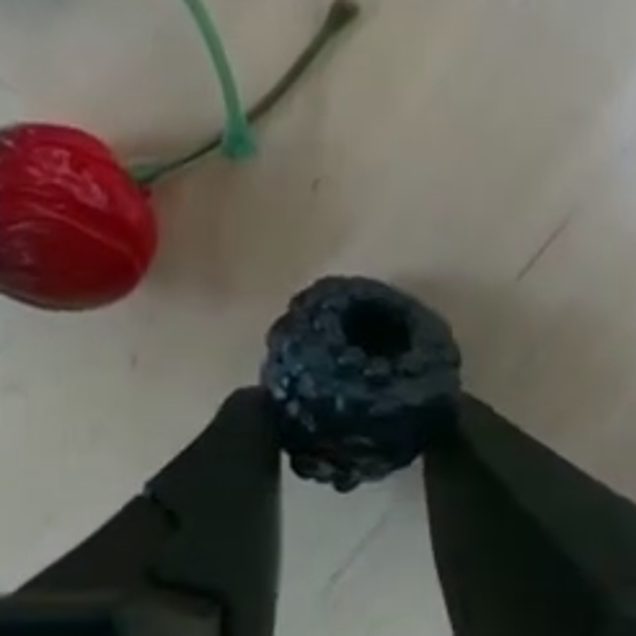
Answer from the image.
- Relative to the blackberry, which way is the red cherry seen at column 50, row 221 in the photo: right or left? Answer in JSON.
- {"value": "left"}
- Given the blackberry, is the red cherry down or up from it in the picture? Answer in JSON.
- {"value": "up"}
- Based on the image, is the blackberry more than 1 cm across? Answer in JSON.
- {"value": true}
